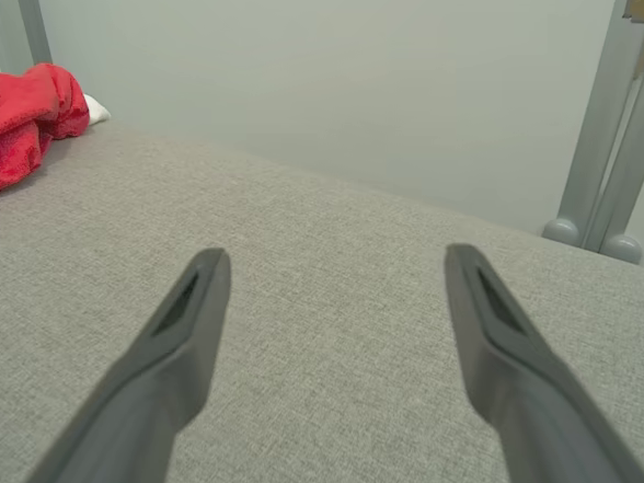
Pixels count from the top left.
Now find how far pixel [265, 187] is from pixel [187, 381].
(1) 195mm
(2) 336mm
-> (2) 336mm
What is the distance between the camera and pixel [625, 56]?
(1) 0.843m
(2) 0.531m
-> (2) 0.531m
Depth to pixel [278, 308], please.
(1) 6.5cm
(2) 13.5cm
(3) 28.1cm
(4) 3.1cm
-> (3) 28.1cm
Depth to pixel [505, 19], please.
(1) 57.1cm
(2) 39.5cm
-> (1) 57.1cm
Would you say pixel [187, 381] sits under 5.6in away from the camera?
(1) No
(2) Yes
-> (2) Yes
